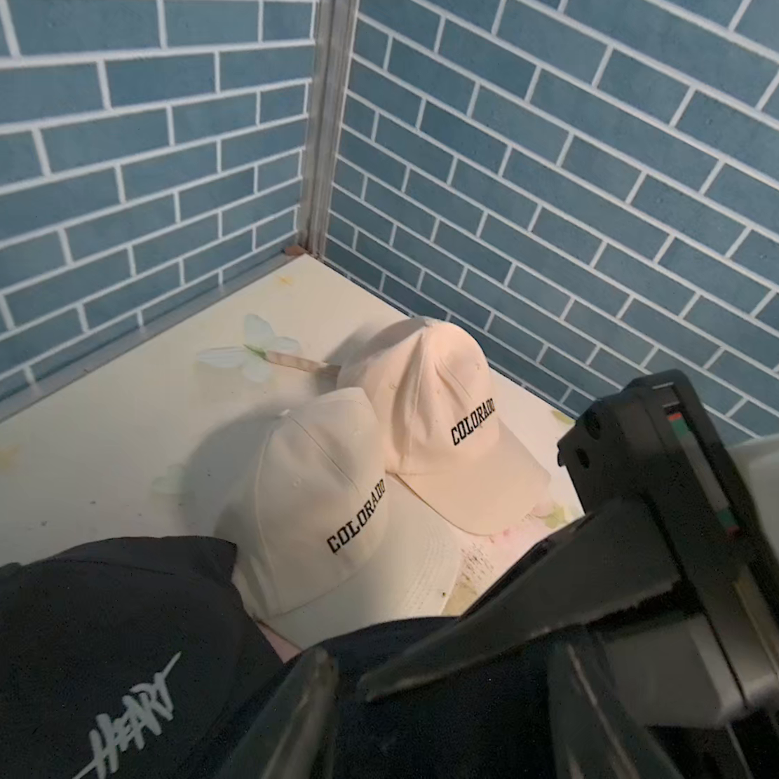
Operator: Must the jaws be moved left so they line up with the cap at 454,453?
Robot: Nope
Operator: How far is the cap at 454,453 in front of your fingers, counting only the gripper's forward direction?
Robot: About 370 mm
